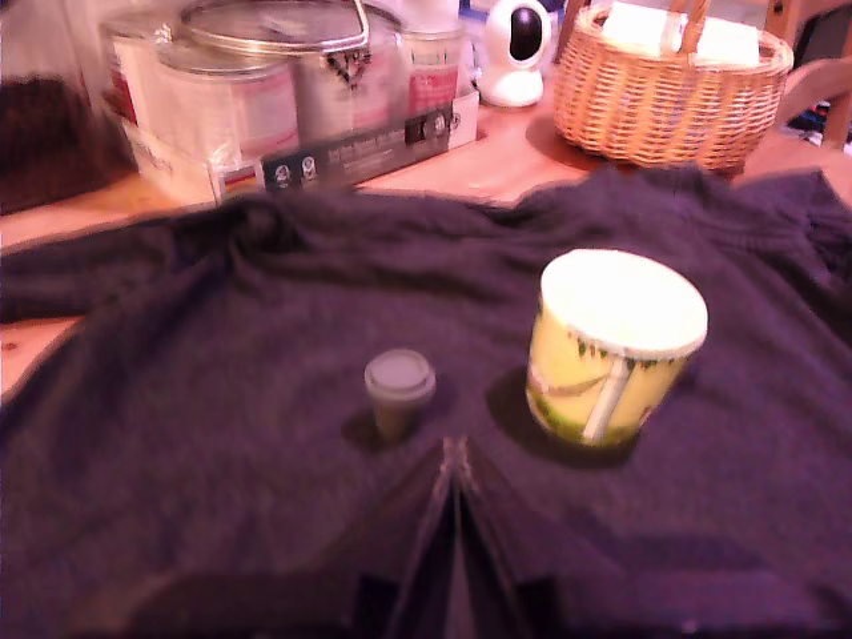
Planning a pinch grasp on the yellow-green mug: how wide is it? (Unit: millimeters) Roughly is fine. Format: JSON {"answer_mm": 76}
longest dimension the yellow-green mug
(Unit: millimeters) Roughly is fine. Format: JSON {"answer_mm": 110}
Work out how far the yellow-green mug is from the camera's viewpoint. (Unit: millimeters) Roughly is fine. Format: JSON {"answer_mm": 279}
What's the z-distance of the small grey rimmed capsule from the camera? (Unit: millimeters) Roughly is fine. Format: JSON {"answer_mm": 299}
